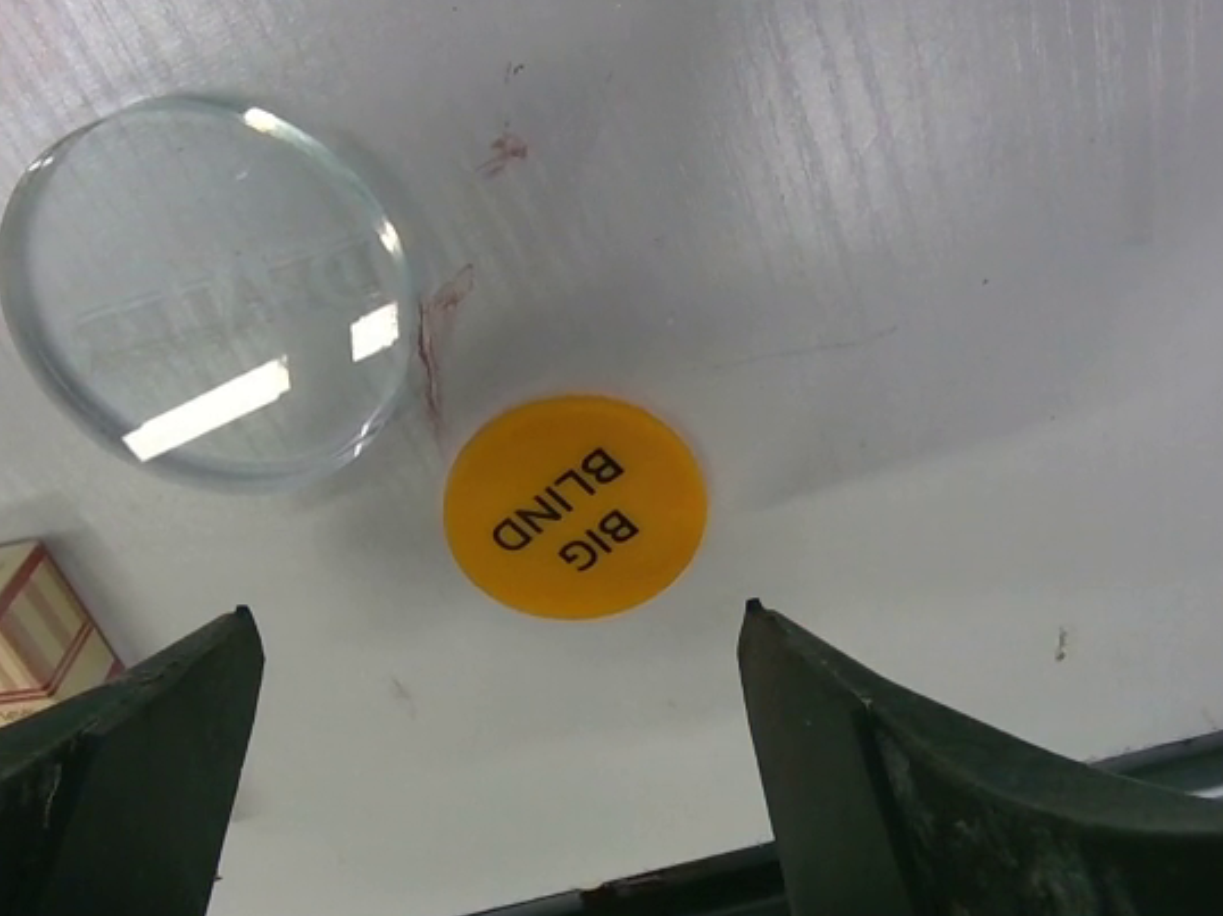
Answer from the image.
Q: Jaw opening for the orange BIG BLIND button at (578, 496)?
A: That'd be about 0.048 m.
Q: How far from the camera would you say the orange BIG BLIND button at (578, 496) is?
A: It's about 0.162 m away.
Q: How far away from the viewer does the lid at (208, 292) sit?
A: Its depth is about 0.141 m.
